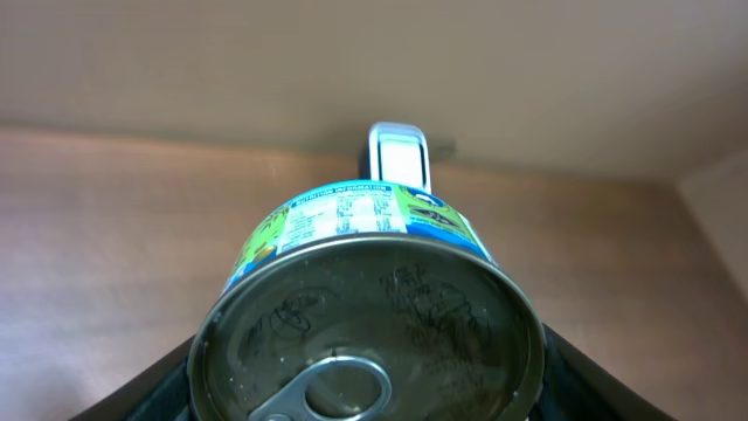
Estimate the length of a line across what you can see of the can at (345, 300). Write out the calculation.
True size ~ 5.9 cm
Edges: (219, 300), (527, 300)
Size in the image = 527 - 219 = 308 px
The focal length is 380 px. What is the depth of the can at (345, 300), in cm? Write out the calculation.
Depth = focal length * true size / size in the image = 380 * 5.9 / 308 = 7.3 cm
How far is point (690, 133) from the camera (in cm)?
72.9
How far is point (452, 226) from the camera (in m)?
0.08
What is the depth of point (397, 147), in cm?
51.3
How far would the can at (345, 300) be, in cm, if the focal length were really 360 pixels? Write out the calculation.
Depth = focal length * true size / size in the image = 360 * 5.9 / 308 = 6.9 cm
